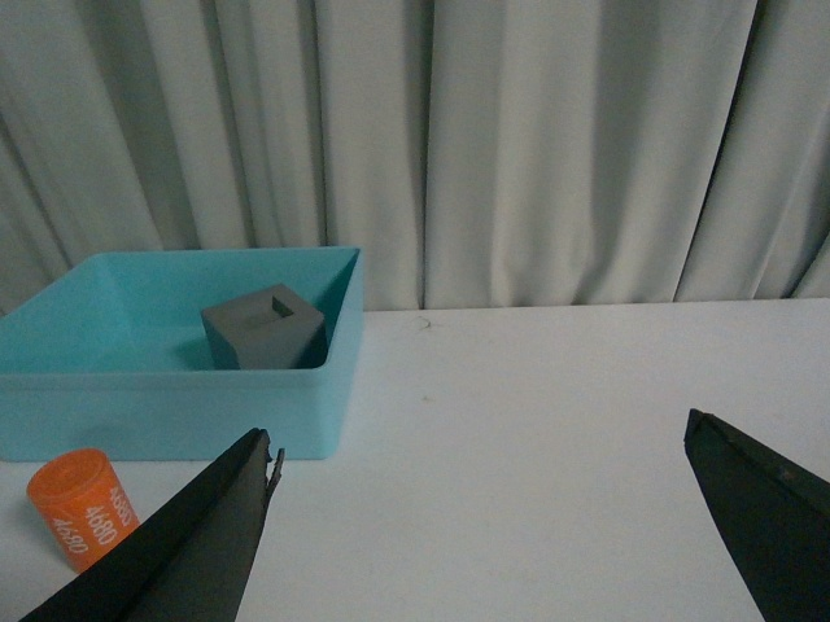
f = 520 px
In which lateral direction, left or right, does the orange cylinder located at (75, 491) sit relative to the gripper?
left
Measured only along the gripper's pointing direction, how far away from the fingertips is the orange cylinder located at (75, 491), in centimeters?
15
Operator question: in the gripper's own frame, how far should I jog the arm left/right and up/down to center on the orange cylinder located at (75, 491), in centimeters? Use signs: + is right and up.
-22, -19
